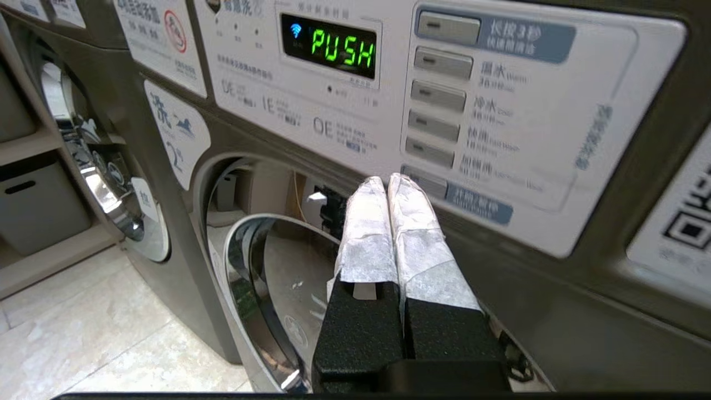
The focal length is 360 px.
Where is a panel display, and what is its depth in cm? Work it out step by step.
Location: (331, 45)
Endpoints: (323, 65), (332, 24)
Span in the image = sqrt((332 - 323)^2 + (65 - 24)^2) = 42 px
Actual span ≈ 2.3 cm
Distance = focal length * actual span / span in the image = 360 * 2.3 / 42 = 19.7 cm
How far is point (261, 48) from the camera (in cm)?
23.9
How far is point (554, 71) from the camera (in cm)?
14.3
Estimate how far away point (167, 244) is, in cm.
77.1
